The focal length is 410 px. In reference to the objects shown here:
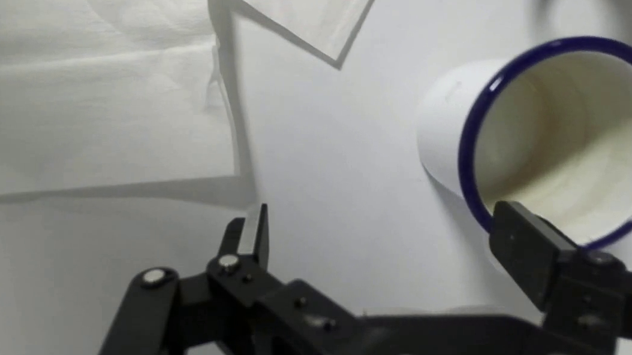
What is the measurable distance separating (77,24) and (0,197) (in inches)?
4.52

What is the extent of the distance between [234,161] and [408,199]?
0.110m

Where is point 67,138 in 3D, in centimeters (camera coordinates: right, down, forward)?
(-14.5, -2.3, 23.2)

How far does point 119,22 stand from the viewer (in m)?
0.219

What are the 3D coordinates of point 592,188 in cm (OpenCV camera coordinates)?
(13.8, 0.6, 21.2)

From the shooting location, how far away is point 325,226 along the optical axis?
259 millimetres

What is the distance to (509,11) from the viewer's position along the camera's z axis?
237 millimetres

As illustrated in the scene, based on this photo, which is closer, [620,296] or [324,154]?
[620,296]

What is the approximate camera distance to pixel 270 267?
263 mm

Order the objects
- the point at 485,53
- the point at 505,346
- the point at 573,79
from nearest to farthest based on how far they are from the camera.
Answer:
the point at 505,346, the point at 573,79, the point at 485,53

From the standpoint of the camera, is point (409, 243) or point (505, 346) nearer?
point (505, 346)

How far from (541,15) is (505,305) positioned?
0.184 m

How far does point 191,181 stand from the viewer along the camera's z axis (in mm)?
244

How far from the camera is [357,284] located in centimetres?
27.0

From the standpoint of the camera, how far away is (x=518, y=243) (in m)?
0.145

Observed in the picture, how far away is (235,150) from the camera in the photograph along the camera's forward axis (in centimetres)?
24.3

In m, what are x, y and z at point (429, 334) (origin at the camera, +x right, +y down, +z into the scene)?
(0.023, 0.031, 0.084)

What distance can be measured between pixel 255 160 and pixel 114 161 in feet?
0.272

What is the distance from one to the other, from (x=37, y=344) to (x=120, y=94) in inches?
6.91

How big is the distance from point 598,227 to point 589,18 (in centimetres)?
12.7

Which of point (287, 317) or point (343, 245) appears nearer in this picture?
point (287, 317)

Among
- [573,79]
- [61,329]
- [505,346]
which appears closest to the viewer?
[505,346]

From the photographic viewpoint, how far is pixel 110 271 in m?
0.255
